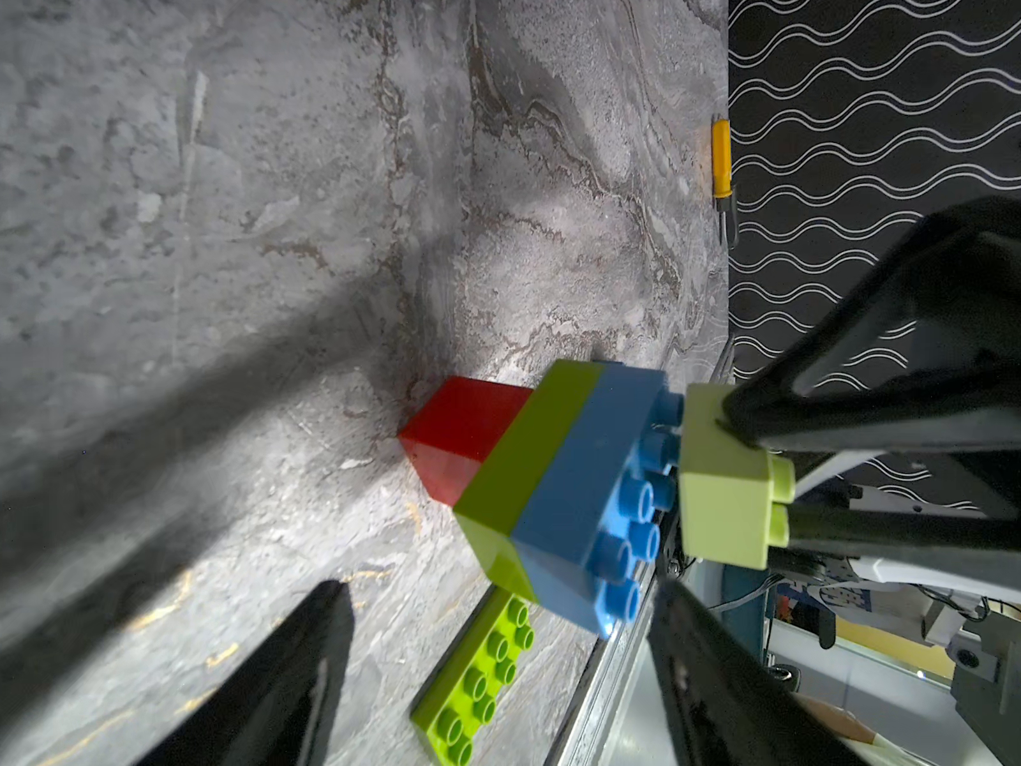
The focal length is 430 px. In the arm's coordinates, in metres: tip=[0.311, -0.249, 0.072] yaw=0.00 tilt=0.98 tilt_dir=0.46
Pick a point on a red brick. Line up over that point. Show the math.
Red brick: at (464, 425)
Spot straight below the gripper: (343, 527)
Gap right in the picture ≈ 0.031 m
Gap up in the picture ≈ 0.027 m
Picture right, in the arm's axes = (cos(yaw), sin(yaw)) = (cos(0.00), sin(0.00)) = (1.000, 0.000)
Picture up, in the arm's axes = (-sin(yaw), cos(yaw)) = (0.000, 1.000)
Move = gap right * picture right + gap up * picture up = 0.031 * (1.000, 0.000) + 0.027 * (0.000, 1.000) = (0.031, 0.027) m
Goal = tip + move = (0.311, -0.249) + (0.031, 0.027) = (0.342, -0.222) m
Length of the move = sqrt(0.031^2 + 0.027^2) = 0.041 m
Lined up before the move (within 0.02 m)? 0.041 >= 0.02, so no
